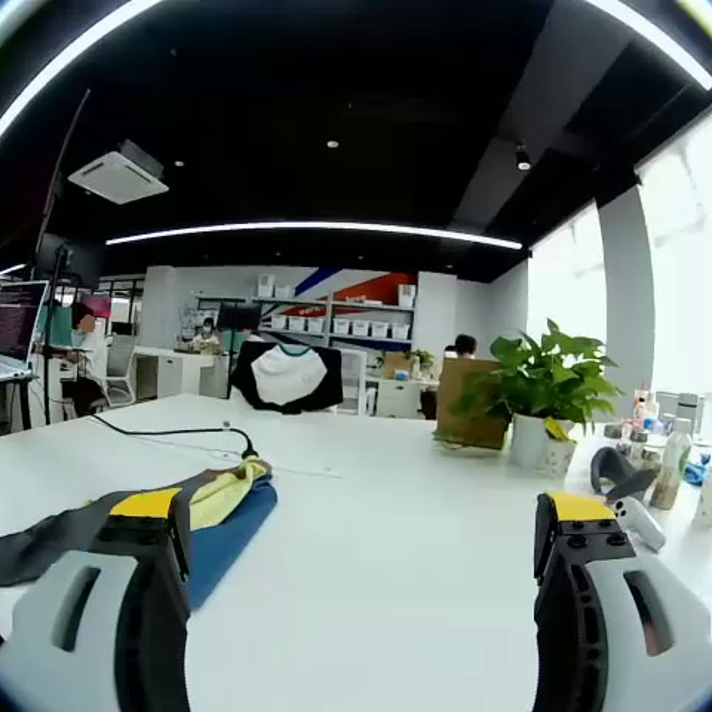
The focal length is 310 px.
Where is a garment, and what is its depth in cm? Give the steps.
Location: (288, 377)
Opposite edges: (257, 384), (321, 359)
Apparent span = √((321 − 257)² + (384 − 359)²) = 69 px
True span ≈ 28.5 cm
Distance = focal length × true span / apparent span = 310 × 28.5 / 69 = 128.0 cm
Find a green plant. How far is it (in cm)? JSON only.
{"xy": [552, 377], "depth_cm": 61.5}
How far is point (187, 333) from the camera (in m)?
5.616
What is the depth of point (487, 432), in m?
0.837
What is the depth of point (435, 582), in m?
0.272
